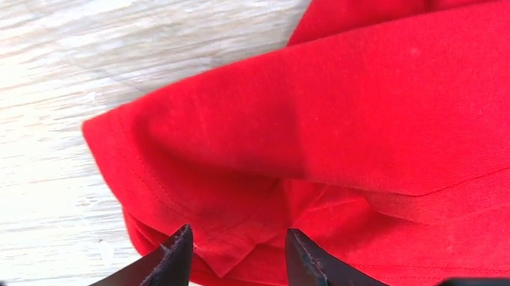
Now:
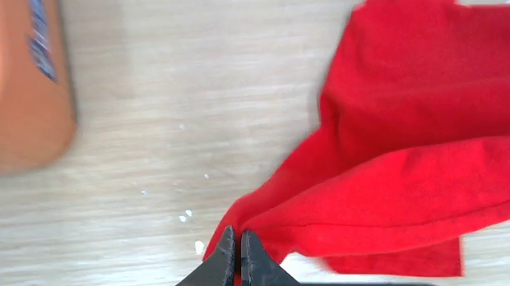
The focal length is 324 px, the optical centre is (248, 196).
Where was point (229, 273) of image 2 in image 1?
on the gripper
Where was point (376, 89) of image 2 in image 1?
out of view
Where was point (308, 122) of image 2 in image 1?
out of view
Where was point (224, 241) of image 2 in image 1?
on the gripper
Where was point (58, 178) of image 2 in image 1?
out of view
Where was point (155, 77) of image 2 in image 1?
out of view
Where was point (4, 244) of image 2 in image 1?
out of view
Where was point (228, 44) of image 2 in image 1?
out of view
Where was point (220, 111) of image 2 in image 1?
out of view
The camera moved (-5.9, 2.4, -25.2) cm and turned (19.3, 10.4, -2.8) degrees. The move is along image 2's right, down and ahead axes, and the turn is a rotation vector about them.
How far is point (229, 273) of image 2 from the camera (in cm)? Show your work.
In image 1: it moves with the camera, so can't triangulate
Estimated depth ≈ 9.3 cm
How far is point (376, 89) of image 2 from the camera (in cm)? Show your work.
In image 1: out of view, so can't triangulate
Estimated depth ≈ 40.1 cm
